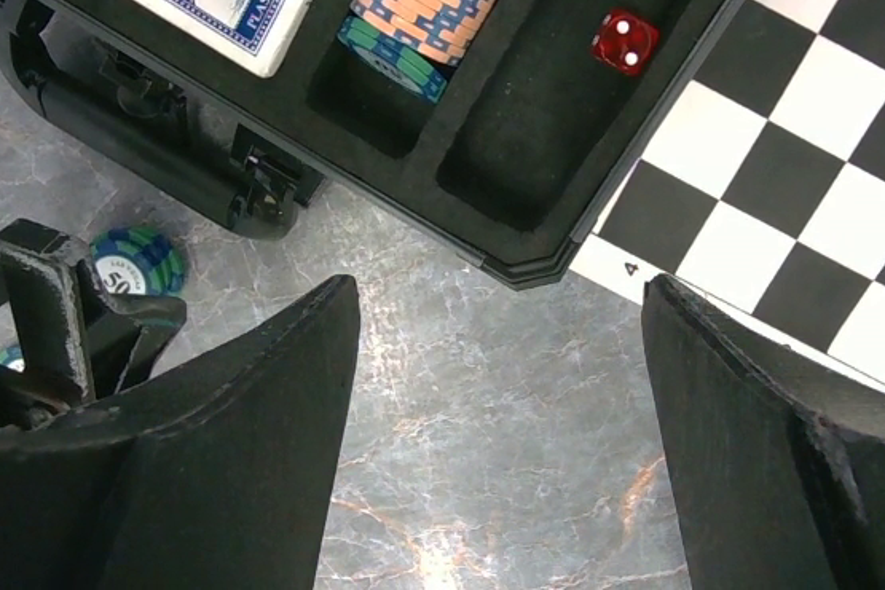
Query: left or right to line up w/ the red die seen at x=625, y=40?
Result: I'd say right.
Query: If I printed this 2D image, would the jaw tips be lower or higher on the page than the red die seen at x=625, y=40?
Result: In the 2D image, the jaw tips appear lower than the red die seen at x=625, y=40.
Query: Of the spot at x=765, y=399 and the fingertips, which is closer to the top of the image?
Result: The fingertips are closer to the top edge than the spot at x=765, y=399.
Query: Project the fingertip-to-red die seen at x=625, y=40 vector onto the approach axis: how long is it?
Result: The red die seen at x=625, y=40: 4.3 inches.
